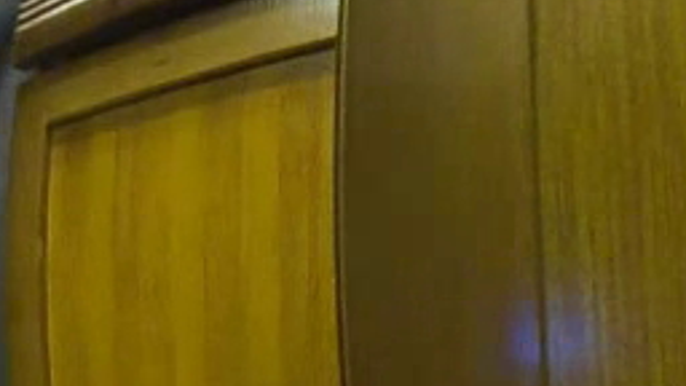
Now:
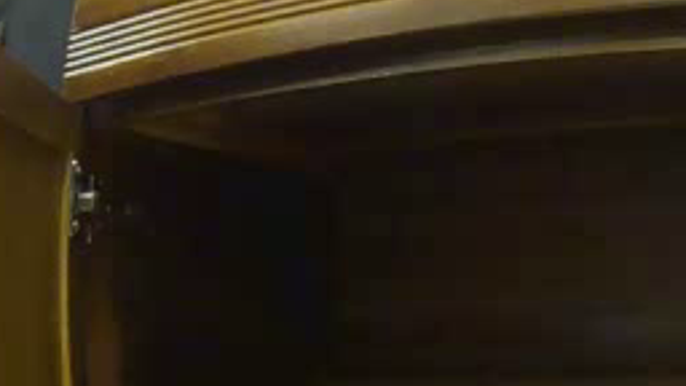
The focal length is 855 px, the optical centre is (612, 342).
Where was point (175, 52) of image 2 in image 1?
out of view
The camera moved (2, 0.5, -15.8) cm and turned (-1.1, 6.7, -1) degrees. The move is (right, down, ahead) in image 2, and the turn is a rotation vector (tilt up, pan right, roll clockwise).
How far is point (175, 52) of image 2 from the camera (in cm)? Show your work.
Match in image 1: out of view, so can't triangulate
Estimated depth ≈ 42.6 cm
